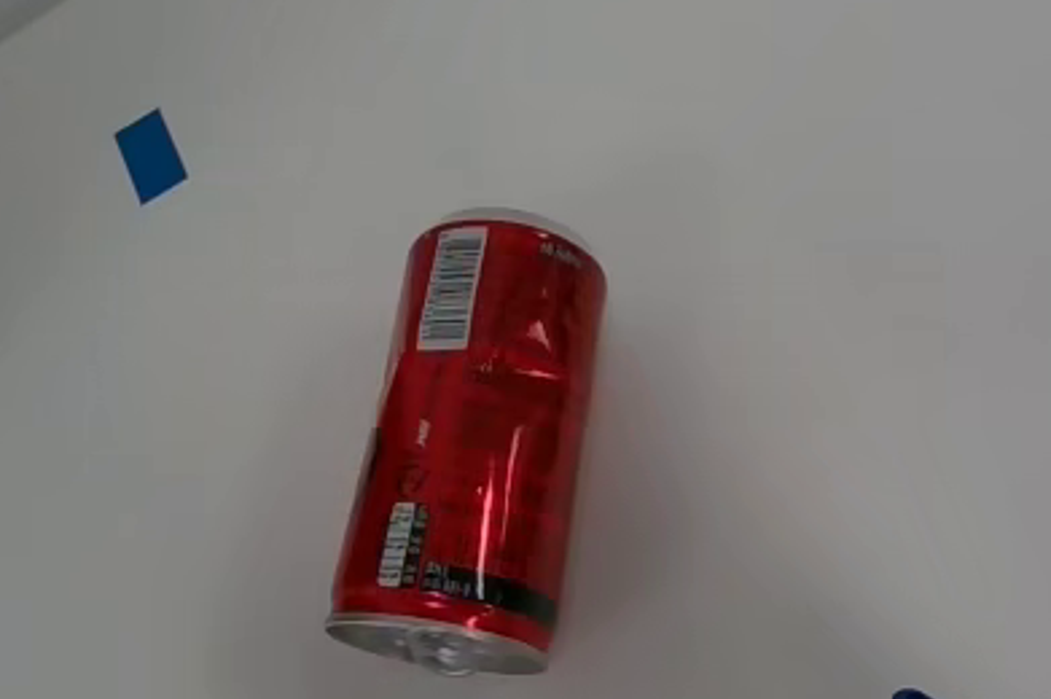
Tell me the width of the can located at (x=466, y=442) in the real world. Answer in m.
Approximately 0.048 m.
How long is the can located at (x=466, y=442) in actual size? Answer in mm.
It's 112 mm long.
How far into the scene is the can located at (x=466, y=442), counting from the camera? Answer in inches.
About 9.2 in from the camera.
